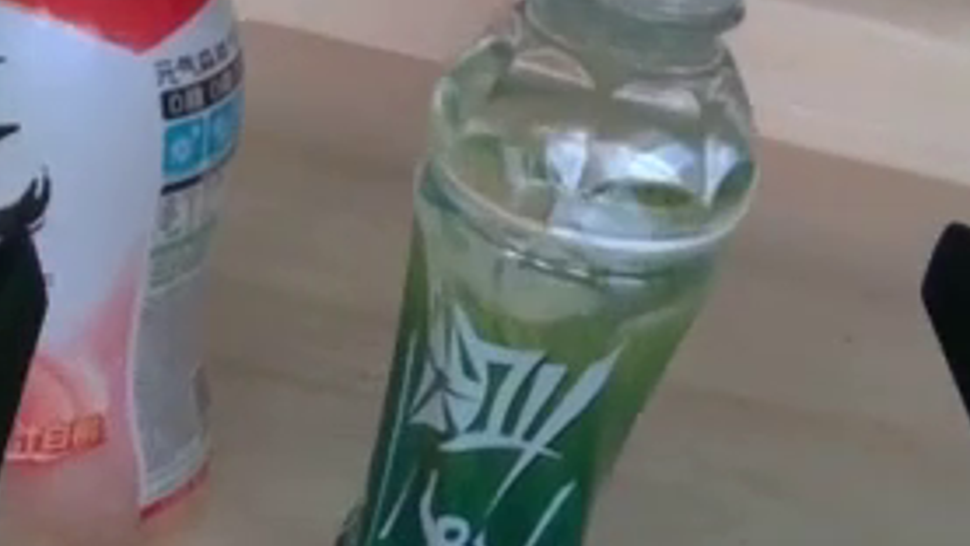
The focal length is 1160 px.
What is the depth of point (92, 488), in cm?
30.5
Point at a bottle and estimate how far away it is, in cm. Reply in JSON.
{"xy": [590, 169], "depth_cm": 20.8}
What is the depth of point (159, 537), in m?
0.344
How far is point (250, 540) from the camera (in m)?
0.349
